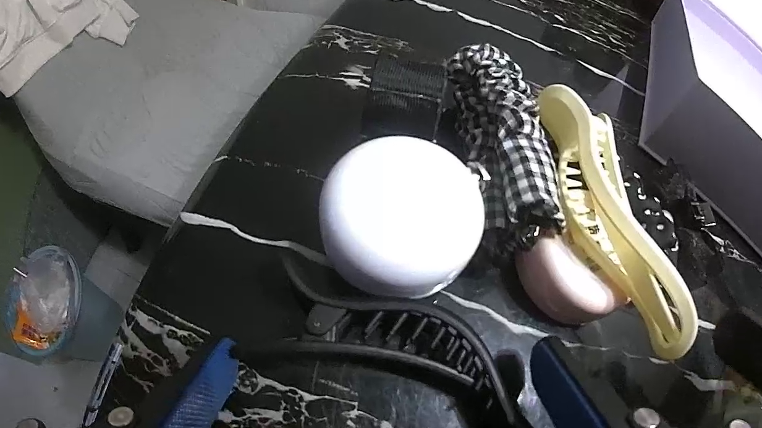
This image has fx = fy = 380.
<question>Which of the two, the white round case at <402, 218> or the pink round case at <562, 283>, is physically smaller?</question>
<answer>the pink round case</answer>
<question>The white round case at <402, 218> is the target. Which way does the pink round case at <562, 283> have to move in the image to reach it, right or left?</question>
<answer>left</answer>
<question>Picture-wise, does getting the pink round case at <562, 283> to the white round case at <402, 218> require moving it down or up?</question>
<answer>up</answer>
